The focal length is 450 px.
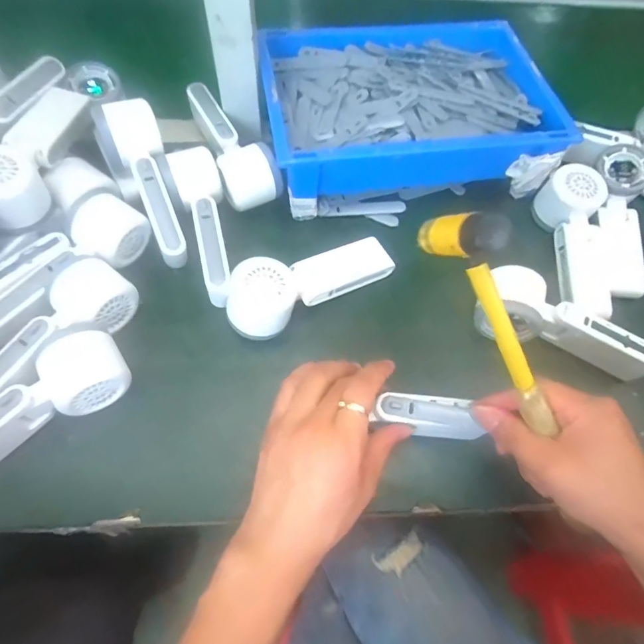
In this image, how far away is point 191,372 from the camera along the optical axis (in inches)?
16.30

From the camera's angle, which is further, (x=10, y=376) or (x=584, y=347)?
(x=584, y=347)

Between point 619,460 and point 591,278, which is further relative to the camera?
point 591,278

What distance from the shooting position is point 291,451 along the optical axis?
29.2cm

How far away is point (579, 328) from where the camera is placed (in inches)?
15.64

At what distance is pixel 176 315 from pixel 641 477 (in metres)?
0.391

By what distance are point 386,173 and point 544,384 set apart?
0.290 meters

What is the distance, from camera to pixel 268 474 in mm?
298

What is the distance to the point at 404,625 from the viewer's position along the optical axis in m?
0.416

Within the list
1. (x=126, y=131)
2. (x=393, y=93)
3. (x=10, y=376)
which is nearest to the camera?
(x=10, y=376)

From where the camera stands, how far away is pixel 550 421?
0.306 metres

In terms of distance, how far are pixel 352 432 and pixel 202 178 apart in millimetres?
296

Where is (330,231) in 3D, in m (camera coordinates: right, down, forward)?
(0.010, -0.100, 0.491)

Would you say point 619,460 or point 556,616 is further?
point 556,616

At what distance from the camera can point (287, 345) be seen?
416mm

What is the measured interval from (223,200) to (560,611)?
3.254 feet

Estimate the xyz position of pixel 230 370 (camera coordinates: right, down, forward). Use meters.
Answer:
(-0.084, 0.045, 0.412)

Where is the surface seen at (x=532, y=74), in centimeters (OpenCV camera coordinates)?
(23.6, -27.7, 49.8)

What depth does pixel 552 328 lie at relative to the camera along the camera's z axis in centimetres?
41.2

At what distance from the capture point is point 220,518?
35.4 centimetres

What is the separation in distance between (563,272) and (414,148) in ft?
0.655

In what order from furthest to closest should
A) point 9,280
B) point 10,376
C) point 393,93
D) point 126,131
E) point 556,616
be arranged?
point 556,616 → point 393,93 → point 126,131 → point 9,280 → point 10,376

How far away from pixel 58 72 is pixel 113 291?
252 millimetres
